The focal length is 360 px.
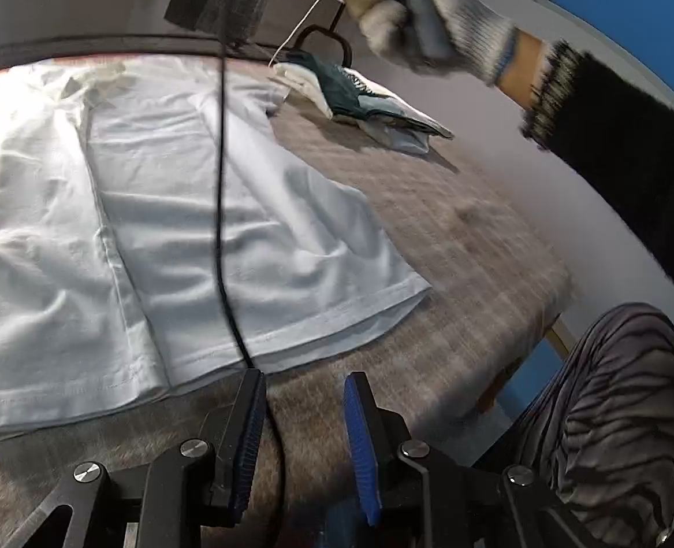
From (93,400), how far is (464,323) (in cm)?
29.2

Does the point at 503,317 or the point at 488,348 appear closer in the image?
the point at 488,348

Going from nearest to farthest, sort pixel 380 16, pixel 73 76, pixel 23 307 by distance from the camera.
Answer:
1. pixel 23 307
2. pixel 380 16
3. pixel 73 76

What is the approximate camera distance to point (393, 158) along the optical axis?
20.07 inches

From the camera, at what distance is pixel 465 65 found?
25.2 centimetres

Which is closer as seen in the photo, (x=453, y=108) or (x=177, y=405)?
(x=177, y=405)

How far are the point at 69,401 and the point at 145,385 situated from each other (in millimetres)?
42

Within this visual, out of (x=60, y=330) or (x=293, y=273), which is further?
(x=293, y=273)

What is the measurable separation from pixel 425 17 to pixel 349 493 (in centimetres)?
34.7

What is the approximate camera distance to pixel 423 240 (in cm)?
37.2

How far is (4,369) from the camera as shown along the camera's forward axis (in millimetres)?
120

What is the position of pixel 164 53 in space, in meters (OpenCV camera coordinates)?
(-0.465, -0.637, 0.776)

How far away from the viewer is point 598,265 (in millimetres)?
976

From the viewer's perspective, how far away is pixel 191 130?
33.2 cm

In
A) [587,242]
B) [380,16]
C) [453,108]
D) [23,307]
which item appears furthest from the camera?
[453,108]

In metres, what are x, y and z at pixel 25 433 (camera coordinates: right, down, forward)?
(-0.145, 0.073, 0.105)

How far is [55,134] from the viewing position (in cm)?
24.0

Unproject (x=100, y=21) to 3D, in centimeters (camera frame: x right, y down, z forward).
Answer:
(-90.2, -104.3, 90.6)

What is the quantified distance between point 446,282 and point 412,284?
0.174 feet

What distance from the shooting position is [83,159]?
0.23 meters

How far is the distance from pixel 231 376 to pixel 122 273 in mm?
90

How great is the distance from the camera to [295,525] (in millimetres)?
144

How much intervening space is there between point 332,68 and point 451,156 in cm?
31.0
